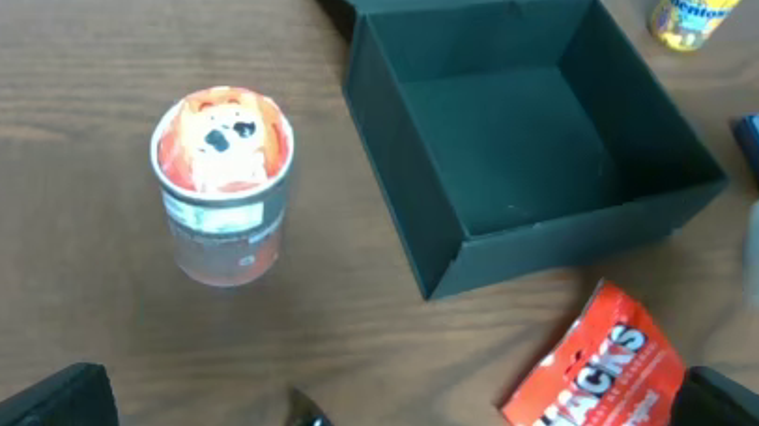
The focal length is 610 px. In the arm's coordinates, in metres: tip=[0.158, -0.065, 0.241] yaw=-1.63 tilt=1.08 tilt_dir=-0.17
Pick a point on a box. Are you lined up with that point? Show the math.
Box: at (546, 167)
Going straight down, the gripper lands: below the image
Gap right in the image ≈ 0.175 m
Gap up in the image ≈ 0.252 m
Image right, in the arm's axes = (cos(yaw), sin(yaw)) = (cos(-1.63), sin(-1.63)) = (-0.059, -0.998)
Image up, in the arm's axes = (-sin(yaw), cos(yaw)) = (0.998, -0.059)
Move = gap right × image right + gap up × image up = 0.175 × (-0.059, -0.998) + 0.252 × (0.998, -0.059) = (0.241, -0.190) m
Goal = tip + move = (0.158, -0.065) + (0.241, -0.190) = (0.399, -0.255) m
Distance to move = √(0.241² + (-0.190)²) = 0.307 m
Lined up (within 0.02 m)? 0.307 ≥ 0.02, so no
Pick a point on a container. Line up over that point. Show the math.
Container: at (223, 142)
Going straight down, the gripper lands: below the image
Gap right in the image ≈ -0.052 m
Gap up in the image ≈ 0.166 m
Image right, in the arm's axes = (cos(yaw), sin(yaw)) = (cos(-1.63), sin(-1.63)) = (-0.059, -0.998)
Image up, in the arm's axes = (-sin(yaw), cos(yaw)) = (0.998, -0.059)
Move = gap right × image right + gap up × image up = -0.052 × (-0.059, -0.998) + 0.166 × (0.998, -0.059) = (0.169, 0.042) m
Goal = tip + move = (0.158, -0.065) + (0.169, 0.042) = (0.327, -0.023) m
Distance to move = √(0.169² + 0.042²) = 0.174 m
Lined up before the move (within 0.02 m)? 0.174 ≥ 0.02, so no
